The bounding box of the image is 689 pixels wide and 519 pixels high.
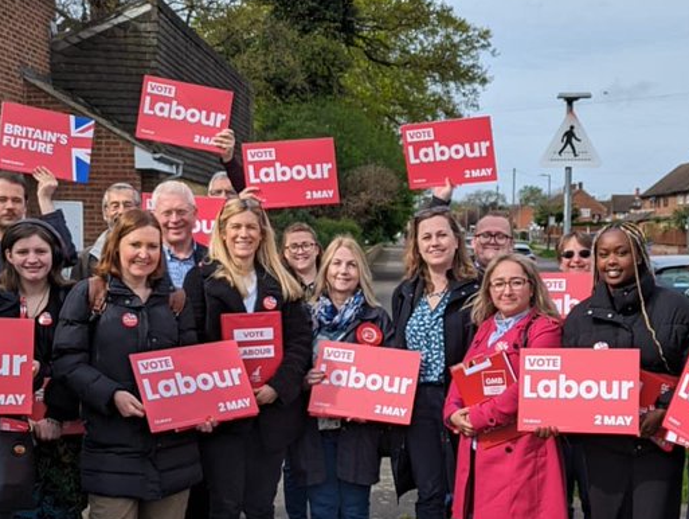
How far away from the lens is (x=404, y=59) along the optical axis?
134ft

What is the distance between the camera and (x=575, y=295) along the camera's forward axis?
674cm

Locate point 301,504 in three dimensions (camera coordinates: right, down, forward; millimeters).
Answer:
(-261, 1523, 6198)

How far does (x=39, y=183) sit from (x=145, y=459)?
2659 mm

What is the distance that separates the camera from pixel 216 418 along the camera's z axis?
466 cm

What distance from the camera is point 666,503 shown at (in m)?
4.28

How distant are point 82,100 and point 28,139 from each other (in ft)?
47.8

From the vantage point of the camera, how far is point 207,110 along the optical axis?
726 cm

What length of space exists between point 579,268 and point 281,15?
3022 cm

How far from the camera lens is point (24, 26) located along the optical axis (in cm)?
1758

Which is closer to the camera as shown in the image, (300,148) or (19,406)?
(19,406)

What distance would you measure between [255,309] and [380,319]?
707 mm

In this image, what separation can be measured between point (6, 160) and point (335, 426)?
2.98m

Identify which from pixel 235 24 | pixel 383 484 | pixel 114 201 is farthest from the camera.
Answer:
pixel 235 24

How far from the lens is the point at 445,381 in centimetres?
521

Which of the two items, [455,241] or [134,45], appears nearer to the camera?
[455,241]

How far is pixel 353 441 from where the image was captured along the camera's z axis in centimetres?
523

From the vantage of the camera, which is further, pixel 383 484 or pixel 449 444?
pixel 383 484

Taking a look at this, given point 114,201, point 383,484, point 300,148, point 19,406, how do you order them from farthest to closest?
1. point 383,484
2. point 300,148
3. point 114,201
4. point 19,406

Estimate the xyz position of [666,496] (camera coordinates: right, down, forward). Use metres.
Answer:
(1.42, 1.04, 4.27)

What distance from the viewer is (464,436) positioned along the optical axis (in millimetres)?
4817

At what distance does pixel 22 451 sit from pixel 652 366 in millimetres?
2680

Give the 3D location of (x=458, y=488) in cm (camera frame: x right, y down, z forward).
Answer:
(57, 114, 491)
